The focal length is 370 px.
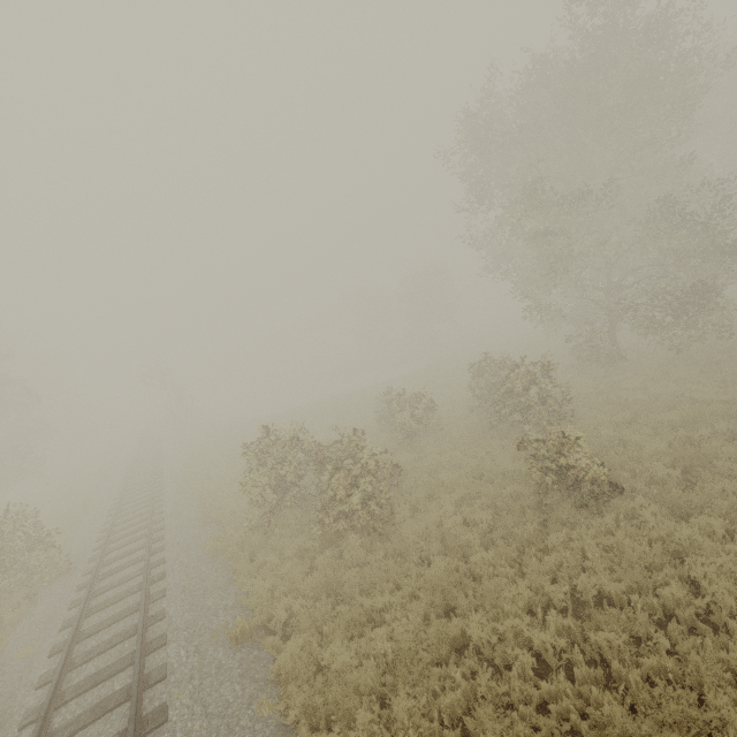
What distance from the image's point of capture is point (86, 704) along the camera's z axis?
6965 mm

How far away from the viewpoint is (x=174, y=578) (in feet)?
34.6

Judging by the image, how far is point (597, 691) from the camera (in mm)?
5141

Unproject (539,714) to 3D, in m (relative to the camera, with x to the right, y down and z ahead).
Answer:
(2.37, 4.79, 5.10)

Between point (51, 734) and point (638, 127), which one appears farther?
point (638, 127)

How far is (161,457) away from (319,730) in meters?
26.8

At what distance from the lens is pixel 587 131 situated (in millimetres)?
18359

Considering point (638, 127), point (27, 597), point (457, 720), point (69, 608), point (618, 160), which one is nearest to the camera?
point (457, 720)

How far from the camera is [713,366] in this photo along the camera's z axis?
15.7 meters

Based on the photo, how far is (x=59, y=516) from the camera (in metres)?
21.0

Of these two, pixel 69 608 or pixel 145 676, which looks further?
pixel 69 608

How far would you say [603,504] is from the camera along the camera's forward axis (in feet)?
29.5

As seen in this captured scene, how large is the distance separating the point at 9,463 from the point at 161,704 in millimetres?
26842

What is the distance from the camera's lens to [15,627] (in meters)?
11.0

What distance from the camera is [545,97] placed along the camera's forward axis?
18.9 m

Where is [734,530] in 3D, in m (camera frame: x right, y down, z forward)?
(7.29, 3.22, 7.34)

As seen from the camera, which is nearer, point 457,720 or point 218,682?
point 457,720

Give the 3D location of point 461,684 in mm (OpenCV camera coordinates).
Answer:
(1470, 5013, 5844)

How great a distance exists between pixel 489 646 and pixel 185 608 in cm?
725

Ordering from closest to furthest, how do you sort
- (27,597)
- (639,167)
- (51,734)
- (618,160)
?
1. (51,734)
2. (27,597)
3. (618,160)
4. (639,167)

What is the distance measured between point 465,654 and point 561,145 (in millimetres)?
24042
